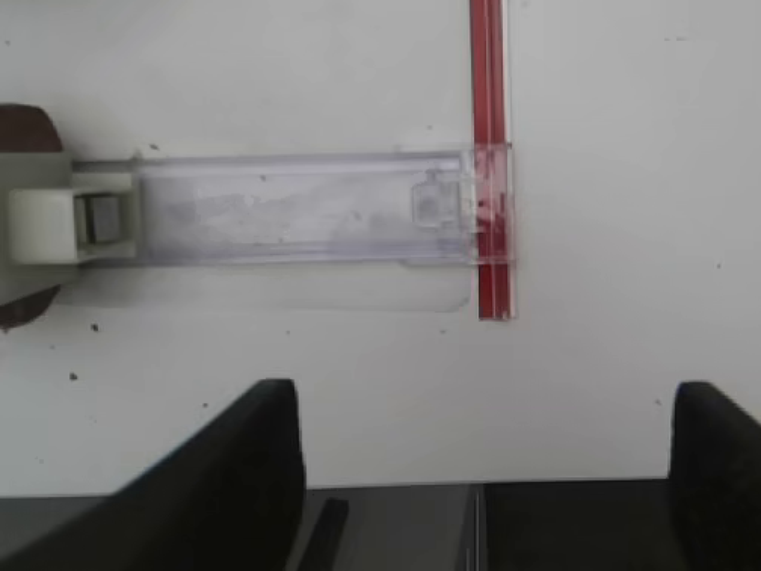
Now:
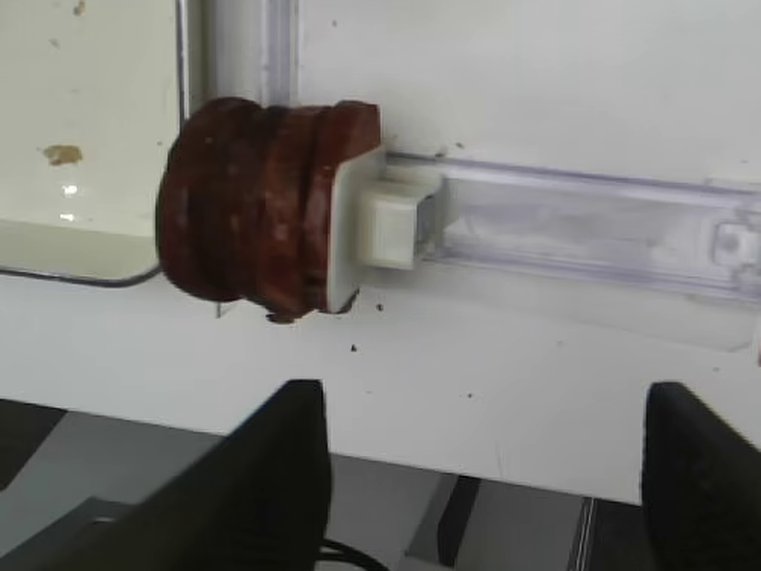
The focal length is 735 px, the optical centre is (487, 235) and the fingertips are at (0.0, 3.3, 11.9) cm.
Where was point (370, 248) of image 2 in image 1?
[26, 246]
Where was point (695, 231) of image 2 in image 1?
[394, 198]
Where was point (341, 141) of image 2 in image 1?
out of view
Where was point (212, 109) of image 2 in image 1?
out of view
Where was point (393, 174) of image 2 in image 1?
[79, 180]
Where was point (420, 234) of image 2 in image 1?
[100, 232]
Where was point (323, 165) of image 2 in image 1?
out of view
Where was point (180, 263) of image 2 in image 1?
out of view
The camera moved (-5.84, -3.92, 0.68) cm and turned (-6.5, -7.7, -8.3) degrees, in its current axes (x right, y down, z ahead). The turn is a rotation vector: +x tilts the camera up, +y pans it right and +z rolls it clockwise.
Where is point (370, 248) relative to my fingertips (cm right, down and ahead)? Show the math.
In image 1: (26, 246)
Lens distortion: small
With the camera's turn undone = (26, 246) rotated by (6.5, 7.7, 8.3) degrees = (159, 109)
Parallax in x = 159 − 370 = -211 px
Pixels from centre = 159 − 487 = -328 px
Depth = (focal length × move right − pixels from centre × move ahead) ÷ parallax = (735 × (-5.84) − (-328) × 0.68) ÷ (-211) = (-4292.4 − (-223.04)) ÷ (-211) = -4069.36 ÷ (-211) = 19.3 cm
Right of the camera = (x − centre x) × depth ÷ focal length = (370 − 487) × 19.3 ÷ 735 = -3.1 cm
Down from the camera = (y − centre y) × depth ÷ focal length = (248 − 235) × 19.3 ÷ 735 = 0.3 cm
From the fingertips = (right, down, depth) − fingertips = (-3.1, 0.3, 19.3) − (0.0, 3.3, 11.9) = (-3.1, -3.0, 7.4) cm
Is that point where the fingertips would close? no
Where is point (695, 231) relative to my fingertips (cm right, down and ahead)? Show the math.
In image 1: (394, 198)
Lens distortion: small
With the camera's turn undone = (394, 198) rotated by (6.5, 7.7, 8.3) degrees = (505, 108)
Parallax in x = 505 − 695 = -190 px
Pixels from centre = 505 − 487 = 18 px
Depth = (focal length × move right − pixels from centre × move ahead) ÷ parallax = (735 × (-5.84) − 18 × 0.68) ÷ (-190) = (-4292.4 − 12.24) ÷ (-190) = -4304.64 ÷ (-190) = 22.7 cm
Right of the camera = (x − centre x) × depth ÷ focal length = (695 − 487) × 22.7 ÷ 735 = 6.4 cm
Down from the camera = (y − centre y) × depth ÷ focal length = (231 − 235) × 22.7 ÷ 735 = -0.1 cm
From the fingertips = (right, down, depth) − fingertips = (6.4, -0.1, 22.7) − (0.0, 3.3, 11.9) = (6.4, -3.4, 10.8) cm
Is that point where the fingertips would close? no
